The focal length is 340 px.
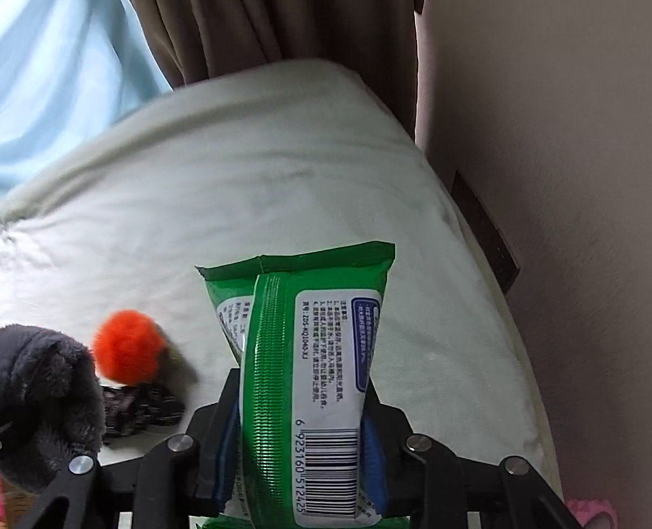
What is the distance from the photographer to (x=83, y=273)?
39.2 centimetres

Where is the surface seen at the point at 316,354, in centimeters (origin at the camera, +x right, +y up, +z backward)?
(-0.3, -2.7, -9.9)

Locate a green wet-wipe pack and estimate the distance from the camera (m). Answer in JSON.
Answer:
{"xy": [311, 386], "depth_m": 0.093}

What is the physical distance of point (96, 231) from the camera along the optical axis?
0.429 metres

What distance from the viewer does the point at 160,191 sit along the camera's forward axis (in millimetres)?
445

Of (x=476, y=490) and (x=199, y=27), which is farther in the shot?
(x=199, y=27)

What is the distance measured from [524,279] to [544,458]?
33.6cm

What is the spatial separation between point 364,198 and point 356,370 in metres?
0.313

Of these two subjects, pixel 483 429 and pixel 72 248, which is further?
pixel 72 248

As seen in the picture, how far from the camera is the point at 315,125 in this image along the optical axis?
460mm

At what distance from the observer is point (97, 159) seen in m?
0.484

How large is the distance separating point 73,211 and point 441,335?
1.949 ft

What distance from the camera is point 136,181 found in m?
0.467

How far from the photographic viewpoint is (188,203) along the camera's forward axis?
16.62 inches

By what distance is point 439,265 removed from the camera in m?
0.329

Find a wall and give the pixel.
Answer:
[595,194]

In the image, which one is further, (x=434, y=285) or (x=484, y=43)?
(x=484, y=43)

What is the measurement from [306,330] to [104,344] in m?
0.250

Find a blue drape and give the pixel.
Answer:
(11, 85)

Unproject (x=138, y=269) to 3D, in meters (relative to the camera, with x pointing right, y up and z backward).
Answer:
(-0.234, -0.002, -0.379)
